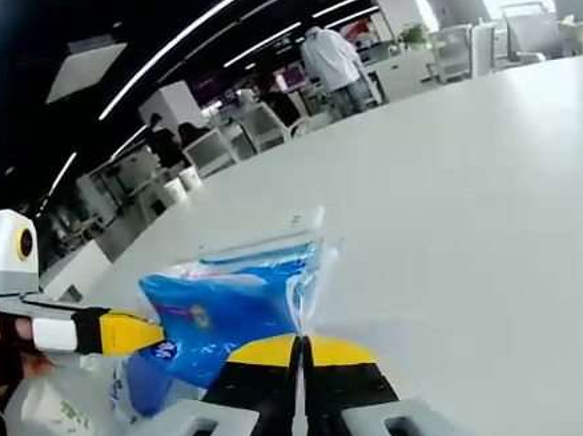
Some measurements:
depth reading for the spot at pixel column 334, row 11	4.43 m
depth reading for the spot at pixel column 95, row 192	4.55 m
depth reading for the spot at pixel column 156, row 75	4.80 m
depth reading for the spot at pixel column 421, row 87	2.48 m
depth reading for the spot at pixel column 305, row 230	0.37 m
depth reading for the spot at pixel column 262, row 169	0.80 m
range to the spot at pixel column 232, row 142	3.48 m
